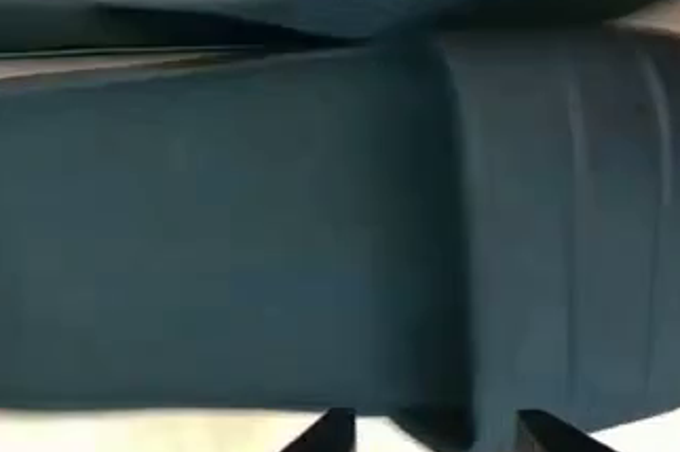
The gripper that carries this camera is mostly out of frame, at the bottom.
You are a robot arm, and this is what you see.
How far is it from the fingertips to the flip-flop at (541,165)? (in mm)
72 mm
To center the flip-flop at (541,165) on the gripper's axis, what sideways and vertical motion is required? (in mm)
right 27 mm; up 34 mm
